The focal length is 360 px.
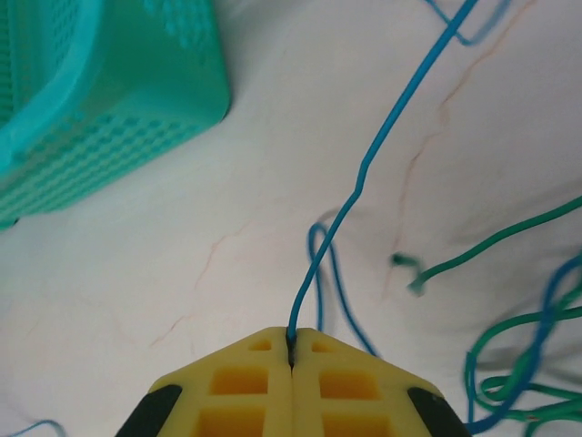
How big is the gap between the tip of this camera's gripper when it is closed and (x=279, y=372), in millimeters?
26

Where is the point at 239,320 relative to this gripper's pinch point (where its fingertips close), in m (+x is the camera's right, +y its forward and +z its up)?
(-0.029, 0.105, -0.023)

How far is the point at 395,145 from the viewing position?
0.528 ft

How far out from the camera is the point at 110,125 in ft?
0.508

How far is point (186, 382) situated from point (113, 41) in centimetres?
10.3

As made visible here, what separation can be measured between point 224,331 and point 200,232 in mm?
60

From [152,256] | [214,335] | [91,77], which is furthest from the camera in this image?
[152,256]

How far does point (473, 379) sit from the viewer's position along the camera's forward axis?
0.138m

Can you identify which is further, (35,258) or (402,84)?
(35,258)

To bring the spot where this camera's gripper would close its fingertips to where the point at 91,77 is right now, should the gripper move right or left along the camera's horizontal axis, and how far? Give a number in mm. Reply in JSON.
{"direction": "left", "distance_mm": 61}

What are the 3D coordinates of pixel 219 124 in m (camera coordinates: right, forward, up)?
(-0.042, 0.216, 0.057)

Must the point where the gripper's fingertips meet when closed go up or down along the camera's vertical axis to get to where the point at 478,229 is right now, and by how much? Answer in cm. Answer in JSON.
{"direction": "up", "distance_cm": 2.9}

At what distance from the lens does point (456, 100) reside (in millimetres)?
149

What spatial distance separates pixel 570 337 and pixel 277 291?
0.122 m

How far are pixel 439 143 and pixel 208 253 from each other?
139 millimetres

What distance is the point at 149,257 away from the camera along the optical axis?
0.240 metres

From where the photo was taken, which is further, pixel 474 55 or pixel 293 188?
pixel 293 188

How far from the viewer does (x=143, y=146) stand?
0.655 feet

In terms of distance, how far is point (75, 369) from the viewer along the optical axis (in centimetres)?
27.7

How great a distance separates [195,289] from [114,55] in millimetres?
139

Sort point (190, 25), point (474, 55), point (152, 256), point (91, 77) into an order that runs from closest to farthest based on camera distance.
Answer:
point (91, 77) < point (474, 55) < point (190, 25) < point (152, 256)

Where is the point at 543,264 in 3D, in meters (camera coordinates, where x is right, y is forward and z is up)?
(0.093, 0.130, -0.017)

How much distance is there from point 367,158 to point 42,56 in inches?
12.88

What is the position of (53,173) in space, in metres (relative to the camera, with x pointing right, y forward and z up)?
(-0.126, 0.190, 0.024)

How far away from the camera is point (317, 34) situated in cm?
18.5

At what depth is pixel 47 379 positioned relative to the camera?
29.6 centimetres

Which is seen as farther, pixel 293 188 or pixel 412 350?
pixel 293 188
